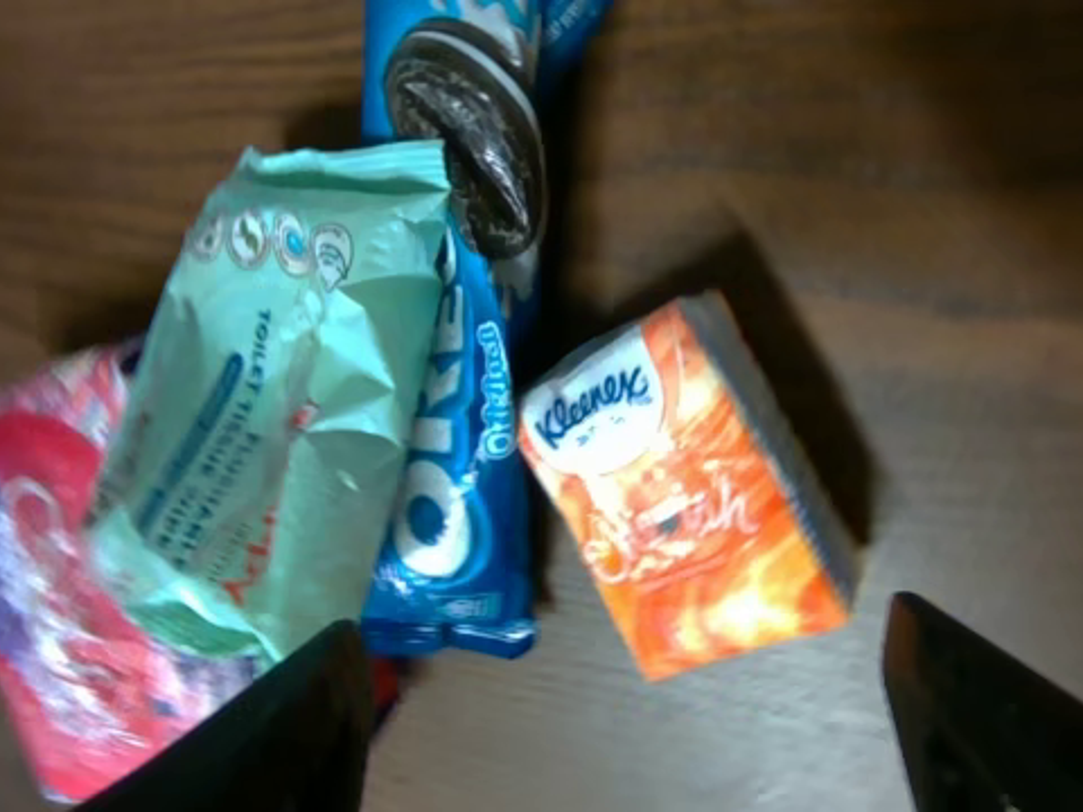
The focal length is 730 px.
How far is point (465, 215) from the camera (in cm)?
14.7
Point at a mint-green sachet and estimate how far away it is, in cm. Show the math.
Pixel: (256, 461)
Edges: (198, 653), (343, 155)
Size in the image = √((343 − 198)² + (653 − 155)²) = 519 px
Physical size ≈ 10.9 cm
Depth = focal length × physical size ÷ size in the image = 730 × 10.9 ÷ 519 = 15.3 cm
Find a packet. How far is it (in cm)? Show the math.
Pixel: (655, 440)
Edges: (602, 337), (764, 644)
Size in the image = √((764 − 602)² + (644 − 337)²) = 347 px
Physical size ≈ 7.1 cm
Depth = focal length × physical size ÷ size in the image = 730 × 7.1 ÷ 347 = 14.9 cm
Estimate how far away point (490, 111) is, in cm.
14.4
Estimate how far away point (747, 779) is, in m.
0.193
